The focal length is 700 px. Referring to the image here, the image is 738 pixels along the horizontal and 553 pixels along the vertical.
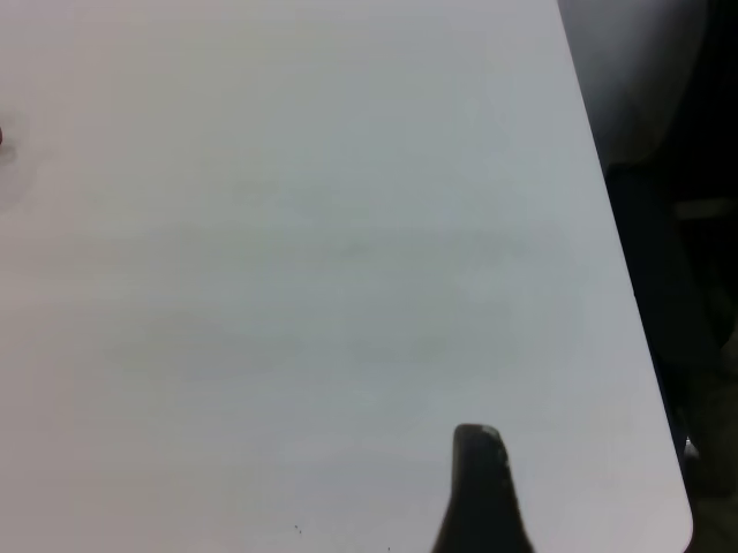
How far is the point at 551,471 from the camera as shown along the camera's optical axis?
0.47 meters

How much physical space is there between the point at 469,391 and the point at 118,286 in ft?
0.89

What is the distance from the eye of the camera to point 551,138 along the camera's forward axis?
24.08 inches

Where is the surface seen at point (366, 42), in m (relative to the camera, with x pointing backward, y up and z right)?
(-0.665, 0.227, 0.003)

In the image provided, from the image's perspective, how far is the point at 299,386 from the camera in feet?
1.61

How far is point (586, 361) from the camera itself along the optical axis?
50.7 centimetres

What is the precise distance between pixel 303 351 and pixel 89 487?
0.16m

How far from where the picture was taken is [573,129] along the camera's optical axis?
2.024 ft

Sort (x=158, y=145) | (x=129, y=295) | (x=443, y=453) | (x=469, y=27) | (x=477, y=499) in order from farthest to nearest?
(x=469, y=27)
(x=158, y=145)
(x=129, y=295)
(x=443, y=453)
(x=477, y=499)

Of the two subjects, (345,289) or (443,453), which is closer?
(443,453)

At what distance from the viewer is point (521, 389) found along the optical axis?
1.623ft

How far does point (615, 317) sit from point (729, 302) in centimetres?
45.0

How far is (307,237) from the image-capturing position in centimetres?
55.4

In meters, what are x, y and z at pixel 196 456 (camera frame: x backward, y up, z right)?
(-0.466, -0.115, -0.110)

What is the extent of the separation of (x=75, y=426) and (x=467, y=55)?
1.519 ft

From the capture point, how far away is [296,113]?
619mm

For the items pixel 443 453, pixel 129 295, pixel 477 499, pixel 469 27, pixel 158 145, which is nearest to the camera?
pixel 477 499

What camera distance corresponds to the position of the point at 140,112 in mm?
614

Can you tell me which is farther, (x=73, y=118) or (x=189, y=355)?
(x=73, y=118)

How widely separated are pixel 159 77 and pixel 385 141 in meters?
0.21

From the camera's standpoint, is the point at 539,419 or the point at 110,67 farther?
the point at 110,67

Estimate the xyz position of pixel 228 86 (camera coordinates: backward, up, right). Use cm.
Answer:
(-63.2, 17.6, -12.0)

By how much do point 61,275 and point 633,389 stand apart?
16.76 inches
